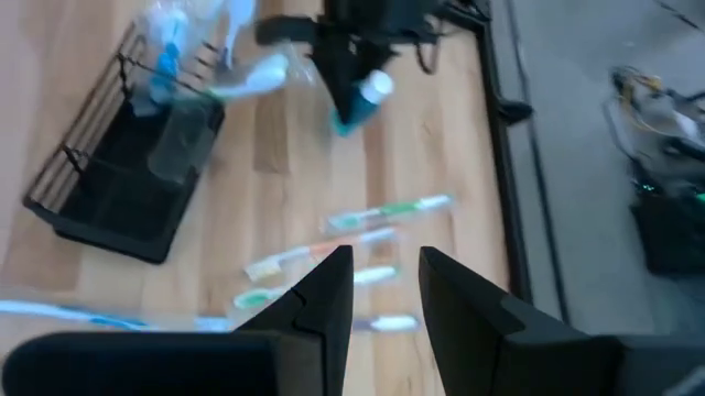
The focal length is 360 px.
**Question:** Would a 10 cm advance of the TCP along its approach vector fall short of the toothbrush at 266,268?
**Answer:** yes

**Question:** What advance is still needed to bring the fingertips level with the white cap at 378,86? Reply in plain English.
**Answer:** The forward distance from the fingertips along the gripper's pointing direction to the white cap at 378,86 is 25 cm.

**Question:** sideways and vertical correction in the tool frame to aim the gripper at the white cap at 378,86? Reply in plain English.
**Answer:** Aligning the claw with the white cap at 378,86 in the tool frame takes 1 cm right and 4 cm up.

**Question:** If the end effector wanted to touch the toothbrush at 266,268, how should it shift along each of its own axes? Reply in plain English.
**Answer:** The TCP reaches the toothbrush at 266,268 after a tool-frame translation of 9 cm left, 12 cm down and 20 cm forward.

